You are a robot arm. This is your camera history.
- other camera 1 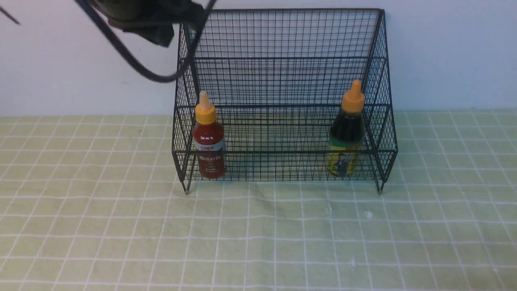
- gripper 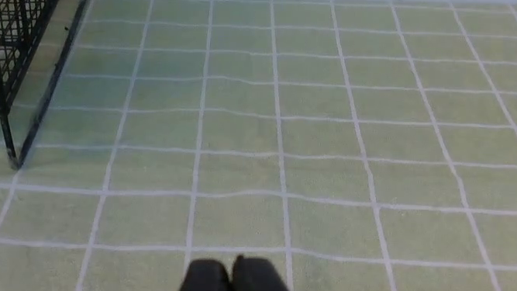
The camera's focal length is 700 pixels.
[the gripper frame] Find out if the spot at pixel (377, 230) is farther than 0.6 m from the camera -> No
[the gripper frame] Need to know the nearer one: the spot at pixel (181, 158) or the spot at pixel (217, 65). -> The spot at pixel (181, 158), it seems.
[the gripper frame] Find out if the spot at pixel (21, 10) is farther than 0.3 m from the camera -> Yes
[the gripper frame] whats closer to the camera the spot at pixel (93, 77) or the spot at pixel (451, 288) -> the spot at pixel (451, 288)
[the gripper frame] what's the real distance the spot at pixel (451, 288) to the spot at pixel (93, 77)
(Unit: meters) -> The distance is about 0.264 m.
